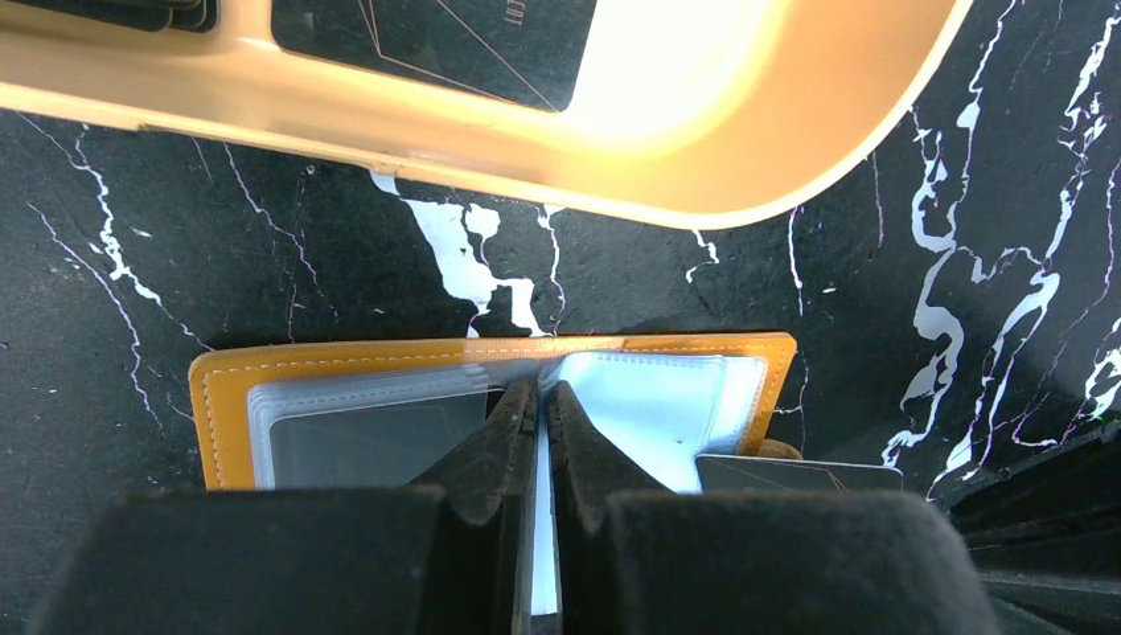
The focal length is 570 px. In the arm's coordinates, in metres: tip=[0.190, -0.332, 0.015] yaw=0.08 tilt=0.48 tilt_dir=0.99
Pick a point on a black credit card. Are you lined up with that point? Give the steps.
Black credit card: at (496, 49)
Spot straight below the gripper: (536, 383)
Offset right in the image ≈ -0.010 m
Offset up in the image ≈ 0.081 m
Image right, in the arm's axes = (cos(yaw), sin(yaw)) = (cos(0.08), sin(0.08)) = (0.997, 0.080)
Image up, in the arm's axes = (-sin(yaw), cos(yaw)) = (-0.080, 0.997)
Move = offset right * image right + offset up * image up = -0.010 * (0.997, 0.080) + 0.081 * (-0.080, 0.997) = (-0.016, 0.080) m
Goal = tip + move = (0.190, -0.332) + (-0.016, 0.080) = (0.174, -0.252) m
Distance to move = sqrt((-0.016)^2 + 0.080^2) = 0.082 m
Lined up (within 0.02 m)? 0.082 >= 0.02, so no
